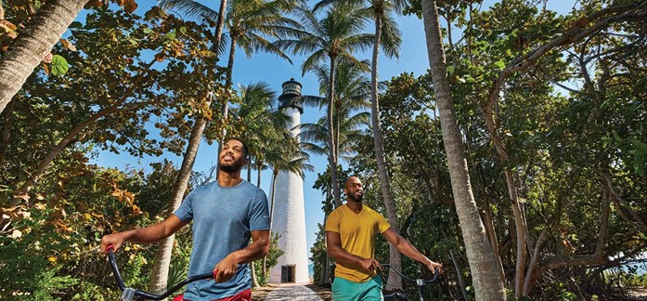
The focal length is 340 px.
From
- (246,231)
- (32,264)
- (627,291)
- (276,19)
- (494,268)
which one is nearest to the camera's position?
(246,231)

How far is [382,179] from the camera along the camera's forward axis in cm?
1030

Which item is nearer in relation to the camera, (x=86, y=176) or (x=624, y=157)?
(x=624, y=157)

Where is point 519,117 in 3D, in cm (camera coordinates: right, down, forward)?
(410, -69, 711)

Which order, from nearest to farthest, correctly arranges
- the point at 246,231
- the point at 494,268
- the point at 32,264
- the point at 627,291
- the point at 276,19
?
the point at 246,231 < the point at 494,268 < the point at 32,264 < the point at 627,291 < the point at 276,19

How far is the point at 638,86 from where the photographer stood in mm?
4484

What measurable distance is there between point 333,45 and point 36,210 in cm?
1349

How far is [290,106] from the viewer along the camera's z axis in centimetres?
3966

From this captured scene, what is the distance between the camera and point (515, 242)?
8141mm

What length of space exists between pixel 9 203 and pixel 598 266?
36.6 feet

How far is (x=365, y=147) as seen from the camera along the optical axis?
43.4 feet

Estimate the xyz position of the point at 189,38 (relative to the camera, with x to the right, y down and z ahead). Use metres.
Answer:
(-2.45, -2.05, 6.24)

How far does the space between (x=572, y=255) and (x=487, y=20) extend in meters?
5.57

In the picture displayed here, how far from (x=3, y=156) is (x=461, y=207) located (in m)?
7.12

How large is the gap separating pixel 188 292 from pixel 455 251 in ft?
26.2

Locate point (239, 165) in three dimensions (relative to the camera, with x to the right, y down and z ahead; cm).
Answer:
(-55, 10, 223)

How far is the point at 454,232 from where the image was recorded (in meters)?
9.29

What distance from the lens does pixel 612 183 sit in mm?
6203

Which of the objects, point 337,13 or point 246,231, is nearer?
point 246,231

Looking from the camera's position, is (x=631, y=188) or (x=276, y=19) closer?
(x=631, y=188)

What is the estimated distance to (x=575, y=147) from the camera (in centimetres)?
566

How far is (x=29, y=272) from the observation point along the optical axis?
6.09 m

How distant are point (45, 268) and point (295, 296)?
11232 millimetres
